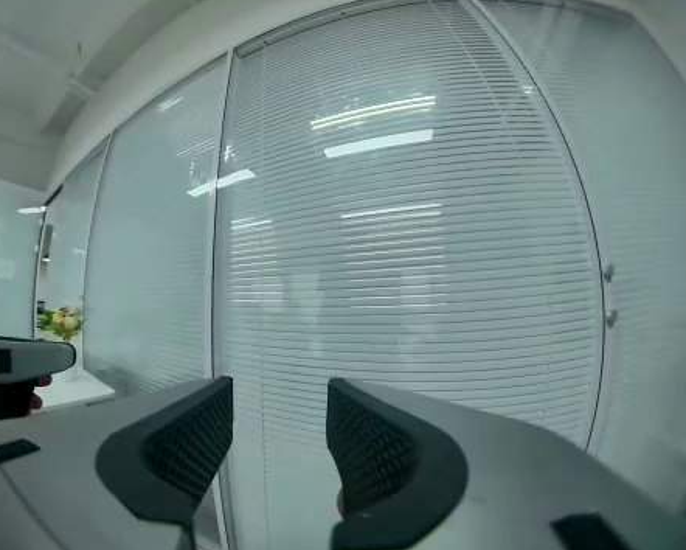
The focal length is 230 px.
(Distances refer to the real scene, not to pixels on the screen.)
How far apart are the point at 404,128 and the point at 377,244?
0.973 feet

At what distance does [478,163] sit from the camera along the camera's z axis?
47.7 cm

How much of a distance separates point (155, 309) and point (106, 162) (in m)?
0.935

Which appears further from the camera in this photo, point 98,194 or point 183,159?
point 98,194

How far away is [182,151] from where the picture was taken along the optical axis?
64.9 centimetres

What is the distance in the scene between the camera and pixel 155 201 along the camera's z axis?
0.656 metres

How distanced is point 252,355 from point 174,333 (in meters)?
0.295

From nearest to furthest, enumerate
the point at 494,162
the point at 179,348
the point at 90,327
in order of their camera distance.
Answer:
the point at 494,162
the point at 179,348
the point at 90,327

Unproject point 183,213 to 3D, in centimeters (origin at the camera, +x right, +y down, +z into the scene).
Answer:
(-51.0, -19.8, 62.9)

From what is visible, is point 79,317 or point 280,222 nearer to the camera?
point 280,222

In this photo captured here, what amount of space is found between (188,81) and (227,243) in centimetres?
81.0

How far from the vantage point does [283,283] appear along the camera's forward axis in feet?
1.838

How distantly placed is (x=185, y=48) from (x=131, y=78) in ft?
1.655

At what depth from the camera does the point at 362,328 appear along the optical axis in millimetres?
514

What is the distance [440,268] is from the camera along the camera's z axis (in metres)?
0.488

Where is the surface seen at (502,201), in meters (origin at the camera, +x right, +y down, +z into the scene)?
(0.347, -0.149, 0.463)

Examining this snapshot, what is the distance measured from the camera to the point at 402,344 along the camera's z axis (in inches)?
19.47

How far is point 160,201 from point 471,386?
3.467ft

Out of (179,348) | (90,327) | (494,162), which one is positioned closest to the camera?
(494,162)

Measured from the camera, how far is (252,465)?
1.783 ft

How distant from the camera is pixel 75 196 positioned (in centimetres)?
80.9

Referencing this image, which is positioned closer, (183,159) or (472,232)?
(472,232)

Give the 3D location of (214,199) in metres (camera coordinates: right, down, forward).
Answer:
(-0.381, -0.229, 0.614)
